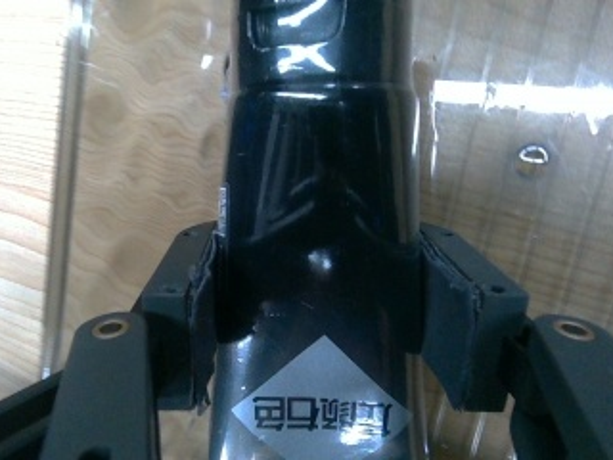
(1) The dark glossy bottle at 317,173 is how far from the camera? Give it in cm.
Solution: Around 7.8 centimeters.
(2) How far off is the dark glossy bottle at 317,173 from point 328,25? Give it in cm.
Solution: Around 2.7 centimeters.
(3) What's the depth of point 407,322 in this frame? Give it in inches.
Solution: Around 3.3 inches.
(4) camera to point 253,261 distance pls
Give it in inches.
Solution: Around 3.2 inches.
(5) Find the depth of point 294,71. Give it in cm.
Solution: Around 7.7 centimeters.
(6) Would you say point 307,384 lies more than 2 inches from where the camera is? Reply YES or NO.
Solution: YES.
